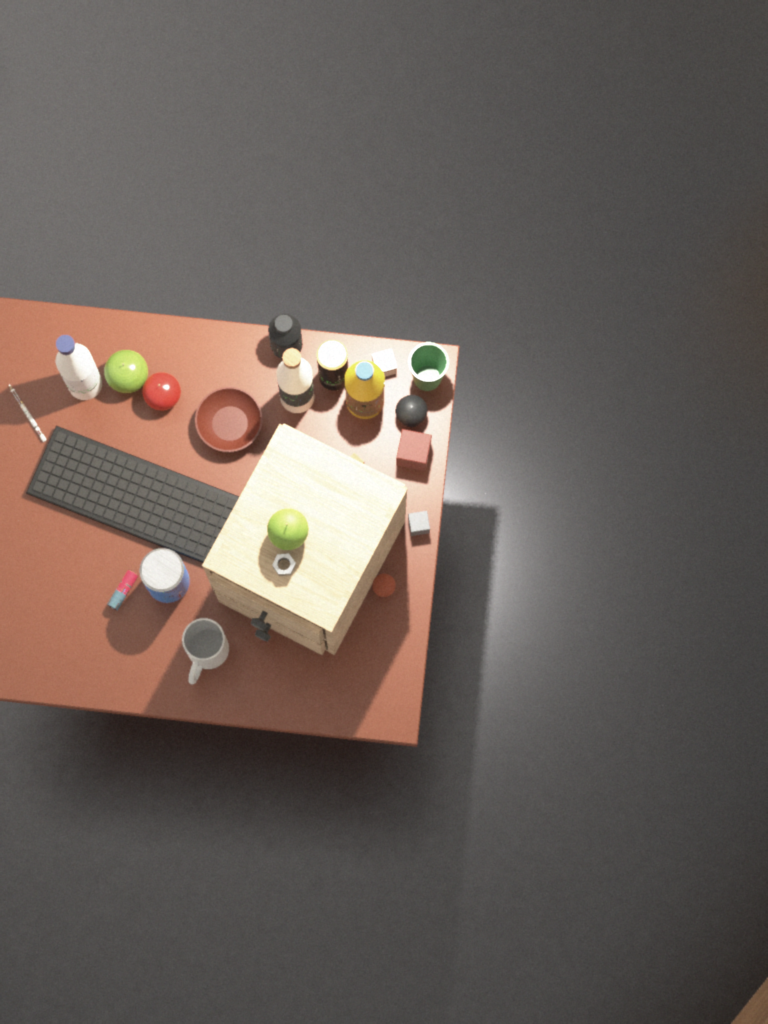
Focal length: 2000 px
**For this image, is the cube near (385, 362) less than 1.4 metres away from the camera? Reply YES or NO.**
NO.

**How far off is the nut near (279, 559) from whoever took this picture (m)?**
Close to 3.17 metres.

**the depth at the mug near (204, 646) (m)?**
Roughly 3.40 metres.

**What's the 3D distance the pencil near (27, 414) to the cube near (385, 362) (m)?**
I'd say 0.63 metres.

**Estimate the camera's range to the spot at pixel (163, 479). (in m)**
3.45 metres from the camera.

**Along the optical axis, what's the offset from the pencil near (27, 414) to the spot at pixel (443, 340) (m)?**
By about 0.88 metres.

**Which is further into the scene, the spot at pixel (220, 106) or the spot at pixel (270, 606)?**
The spot at pixel (220, 106) is farther.

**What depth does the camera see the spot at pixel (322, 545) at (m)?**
Close to 3.19 metres.

